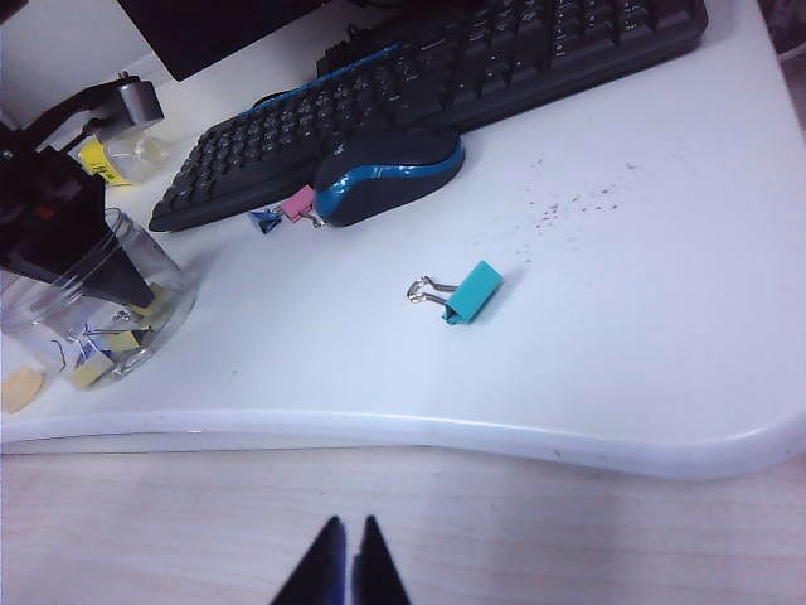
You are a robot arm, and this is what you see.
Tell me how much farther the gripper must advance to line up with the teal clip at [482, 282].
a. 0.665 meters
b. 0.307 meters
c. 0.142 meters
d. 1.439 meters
c

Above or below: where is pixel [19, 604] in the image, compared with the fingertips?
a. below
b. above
a

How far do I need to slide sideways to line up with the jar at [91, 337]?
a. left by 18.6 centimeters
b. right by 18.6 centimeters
a

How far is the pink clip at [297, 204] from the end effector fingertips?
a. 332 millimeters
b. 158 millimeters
a

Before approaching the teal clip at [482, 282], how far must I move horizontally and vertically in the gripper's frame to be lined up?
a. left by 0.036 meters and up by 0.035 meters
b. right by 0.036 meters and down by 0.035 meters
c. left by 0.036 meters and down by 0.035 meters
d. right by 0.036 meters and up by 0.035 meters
b

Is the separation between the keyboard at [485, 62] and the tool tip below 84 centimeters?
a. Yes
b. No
a

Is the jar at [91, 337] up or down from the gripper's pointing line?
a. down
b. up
a

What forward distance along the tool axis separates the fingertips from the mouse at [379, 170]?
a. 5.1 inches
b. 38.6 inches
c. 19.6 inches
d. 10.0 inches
d

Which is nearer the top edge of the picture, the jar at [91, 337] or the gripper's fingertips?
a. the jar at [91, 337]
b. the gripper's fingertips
a

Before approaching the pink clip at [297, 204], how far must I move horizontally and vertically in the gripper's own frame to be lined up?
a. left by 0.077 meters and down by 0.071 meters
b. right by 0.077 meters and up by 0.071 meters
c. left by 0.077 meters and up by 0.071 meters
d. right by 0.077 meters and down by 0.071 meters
a

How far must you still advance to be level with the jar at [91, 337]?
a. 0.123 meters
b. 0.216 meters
b

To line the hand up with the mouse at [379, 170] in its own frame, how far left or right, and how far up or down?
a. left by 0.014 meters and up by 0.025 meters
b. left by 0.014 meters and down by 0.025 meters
b

